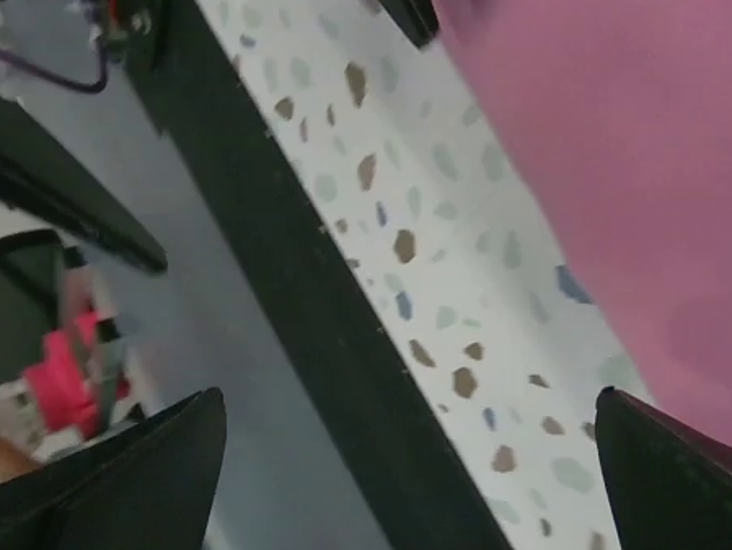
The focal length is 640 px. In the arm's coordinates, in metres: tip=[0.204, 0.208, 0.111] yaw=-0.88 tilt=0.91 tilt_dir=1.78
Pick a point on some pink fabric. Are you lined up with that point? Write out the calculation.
Pink fabric: at (701, 93)
Going straight down, the gripper lands at: (649, 284)
Gap right in the image ~ 0.006 m
Gap up in the image ~ 0.061 m
Image right, in the arm's axes = (cos(yaw), sin(yaw)) = (cos(-0.88), sin(-0.88)) = (0.637, -0.771)
Image up, in the arm's axes = (-sin(yaw), cos(yaw)) = (0.771, 0.637)
Move = gap right * image right + gap up * image up = 0.006 * (0.637, -0.771) + 0.061 * (0.771, 0.637) = (0.051, 0.034) m
Target = tip + move = (0.204, 0.208) + (0.051, 0.034) = (0.255, 0.242) m
Distance to move = sqrt(0.051**2 + 0.034**2) = 0.061 m
Lined up (within 0.02 m)? 0.061 >= 0.02, so no
